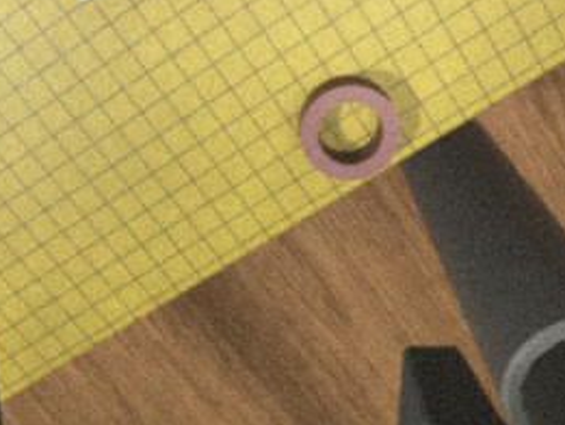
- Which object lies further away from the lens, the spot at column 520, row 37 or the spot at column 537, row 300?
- the spot at column 537, row 300
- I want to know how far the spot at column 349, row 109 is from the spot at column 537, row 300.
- ~16.1 cm
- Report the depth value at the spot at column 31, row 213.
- ~42.6 cm
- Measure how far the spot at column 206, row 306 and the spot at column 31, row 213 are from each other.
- ~97.0 cm
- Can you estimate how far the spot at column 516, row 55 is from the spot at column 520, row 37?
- ~0.9 cm
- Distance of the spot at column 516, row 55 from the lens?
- ~39.6 cm
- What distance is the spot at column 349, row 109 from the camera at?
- ~40.6 cm
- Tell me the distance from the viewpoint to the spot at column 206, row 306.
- ~138.4 cm
